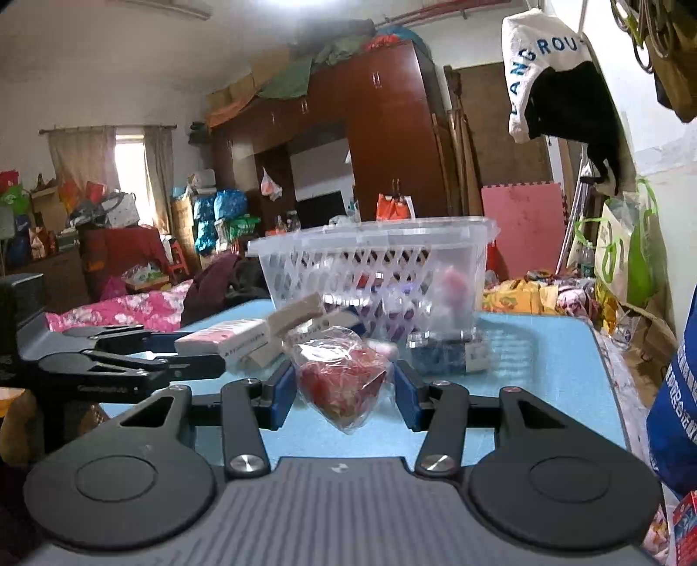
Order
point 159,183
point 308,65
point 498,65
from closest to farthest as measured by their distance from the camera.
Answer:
point 498,65 < point 308,65 < point 159,183

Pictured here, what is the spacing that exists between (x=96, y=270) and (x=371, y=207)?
2.64 metres

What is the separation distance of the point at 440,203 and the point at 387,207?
1.415ft

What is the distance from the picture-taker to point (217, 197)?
3.23 meters

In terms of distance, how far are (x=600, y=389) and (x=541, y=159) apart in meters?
2.84

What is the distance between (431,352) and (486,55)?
3.20 meters

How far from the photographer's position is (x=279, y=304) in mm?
399

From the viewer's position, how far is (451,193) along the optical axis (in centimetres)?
242.6

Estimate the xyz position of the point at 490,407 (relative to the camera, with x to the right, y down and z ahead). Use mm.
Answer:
(42, 34, 84)

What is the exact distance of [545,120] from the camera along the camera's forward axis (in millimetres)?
939

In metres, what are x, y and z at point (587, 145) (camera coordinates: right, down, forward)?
(0.971, -0.586, 0.936)

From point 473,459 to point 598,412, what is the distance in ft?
0.37

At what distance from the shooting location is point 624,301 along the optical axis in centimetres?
67.9

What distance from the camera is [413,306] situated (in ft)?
1.00

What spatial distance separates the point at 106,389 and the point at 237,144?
3.78 meters

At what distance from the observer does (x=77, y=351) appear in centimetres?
18.0

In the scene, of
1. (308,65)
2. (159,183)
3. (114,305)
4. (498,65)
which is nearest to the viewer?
(114,305)

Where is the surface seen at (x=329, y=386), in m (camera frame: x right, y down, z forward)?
(-0.006, 0.035, 0.116)

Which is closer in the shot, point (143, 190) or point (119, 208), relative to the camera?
point (119, 208)

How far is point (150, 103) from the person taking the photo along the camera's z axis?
3097 mm

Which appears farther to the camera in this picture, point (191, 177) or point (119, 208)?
point (191, 177)

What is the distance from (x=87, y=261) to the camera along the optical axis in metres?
2.37
